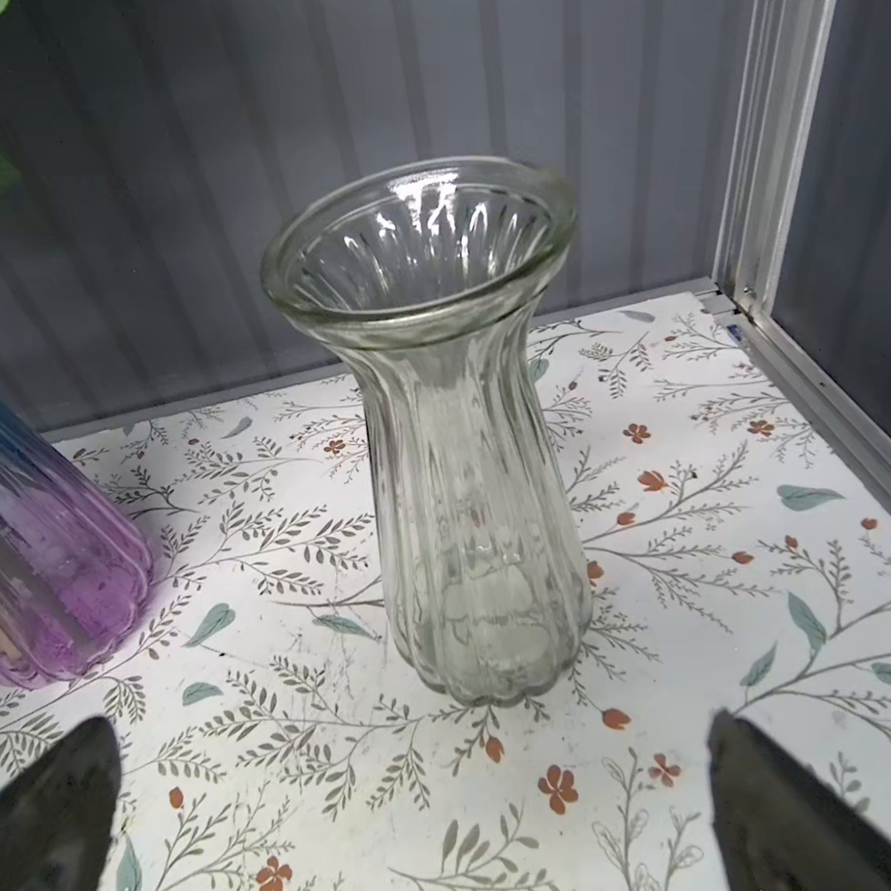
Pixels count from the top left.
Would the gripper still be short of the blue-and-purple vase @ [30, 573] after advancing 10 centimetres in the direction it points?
Yes.
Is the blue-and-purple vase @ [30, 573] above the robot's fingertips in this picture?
Yes.
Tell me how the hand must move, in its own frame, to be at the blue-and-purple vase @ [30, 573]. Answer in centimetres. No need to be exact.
19 centimetres left / 12 centimetres down / 18 centimetres forward.
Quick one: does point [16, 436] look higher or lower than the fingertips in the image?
Higher.
